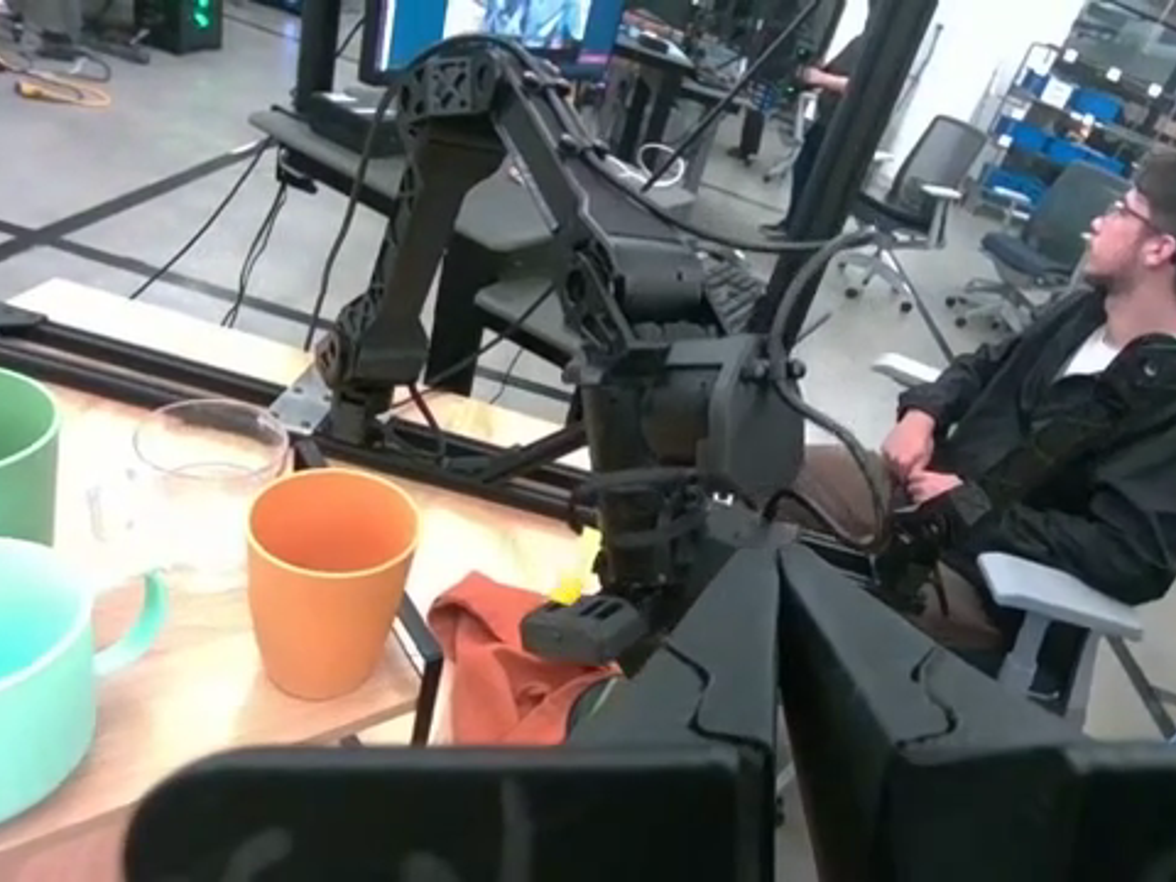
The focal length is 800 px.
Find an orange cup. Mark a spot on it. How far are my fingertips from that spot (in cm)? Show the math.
Where the fingertips would meet: at (777, 586), depth ≈ 11.0 cm
Orange cup: at (336, 518), depth ≈ 41.7 cm
Forward = object depth - fingertip depth = 41.7 - 11.0 = 30.7 cm
Right of the fingertips ≈ -20.4 cm
Down from the fingertips ≈ 1.8 cm
Total distance = √(forward² + right² + down²) = √(30.7² + (-20.4)² + 1.8²) = 36.9 cm
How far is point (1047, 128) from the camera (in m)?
4.785
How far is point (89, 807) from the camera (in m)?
0.342
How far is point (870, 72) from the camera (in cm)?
61.5
